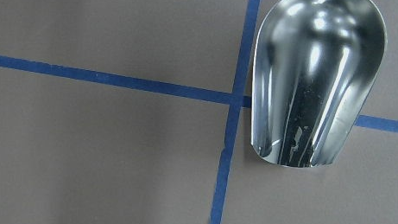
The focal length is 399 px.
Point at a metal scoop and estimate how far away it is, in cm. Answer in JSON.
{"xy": [315, 74], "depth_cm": 31.9}
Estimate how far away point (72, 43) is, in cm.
36.3
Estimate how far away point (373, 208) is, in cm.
34.1
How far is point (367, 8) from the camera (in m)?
0.30
